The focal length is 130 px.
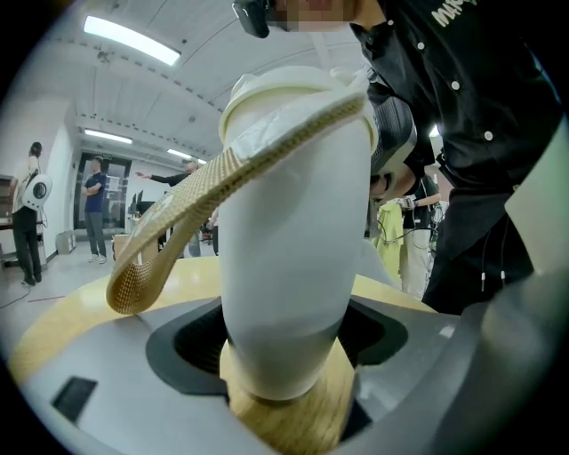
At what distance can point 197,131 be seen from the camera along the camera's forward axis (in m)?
2.532

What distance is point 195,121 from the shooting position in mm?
2138

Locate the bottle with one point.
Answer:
[289, 267]
